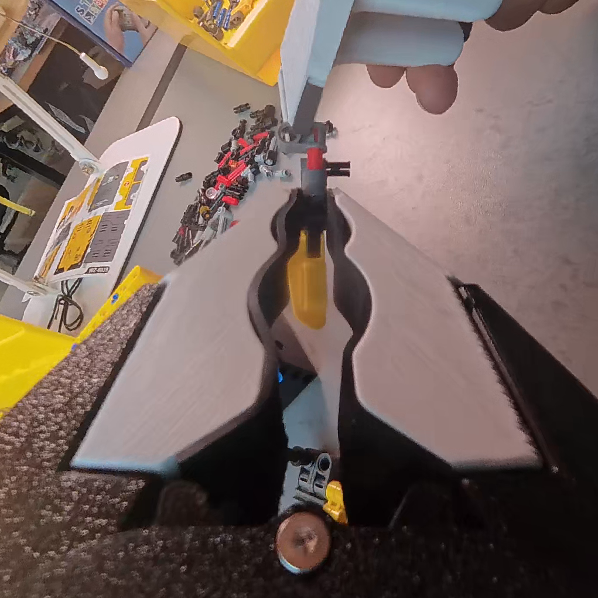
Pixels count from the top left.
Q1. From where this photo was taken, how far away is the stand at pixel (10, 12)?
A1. 14.4 inches

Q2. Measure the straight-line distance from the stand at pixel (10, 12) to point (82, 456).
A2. 17.4 inches

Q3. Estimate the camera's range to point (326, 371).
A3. 8.7 inches

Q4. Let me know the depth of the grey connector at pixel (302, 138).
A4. 5.3 inches

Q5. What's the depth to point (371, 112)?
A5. 10.5 inches

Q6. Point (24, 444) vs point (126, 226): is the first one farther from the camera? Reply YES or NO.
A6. NO

